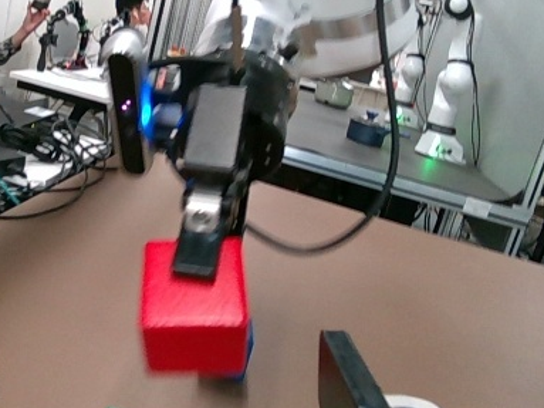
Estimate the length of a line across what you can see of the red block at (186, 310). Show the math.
True size ~ 6.1 cm
Opposite edges: (140, 313), (249, 306)
Size in pixels = sqrt((249 - 140)**2 + (313 - 306)**2) = 109 px
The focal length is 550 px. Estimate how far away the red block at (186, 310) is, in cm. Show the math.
Depth = focal length * true size / size in pixels = 550 * 6.1 / 109 = 30.8 cm
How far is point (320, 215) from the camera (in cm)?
123.4
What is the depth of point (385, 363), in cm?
68.2
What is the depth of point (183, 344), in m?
0.304
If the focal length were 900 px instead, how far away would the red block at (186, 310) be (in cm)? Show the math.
Depth = focal length * true size / size in pixels = 900 * 6.1 / 109 = 50.4 cm
